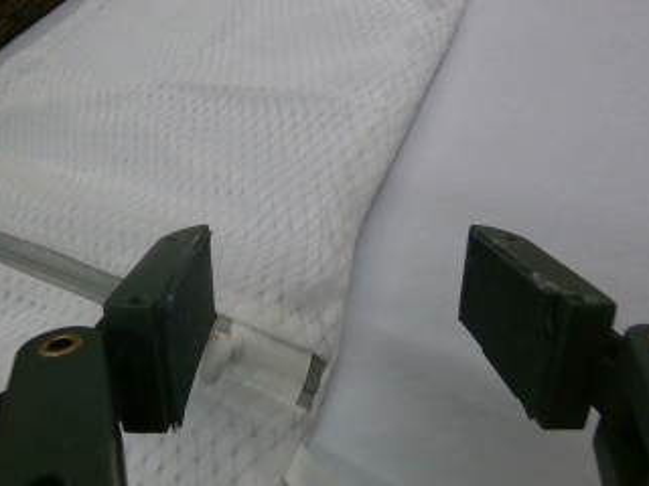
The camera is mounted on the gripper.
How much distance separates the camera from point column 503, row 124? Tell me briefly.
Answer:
Approximately 0.177 m.
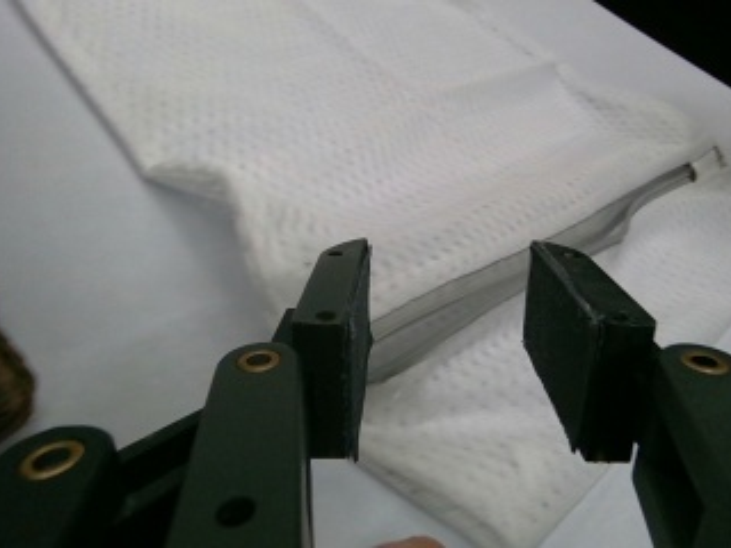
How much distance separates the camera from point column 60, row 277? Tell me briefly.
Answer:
Approximately 0.151 m.
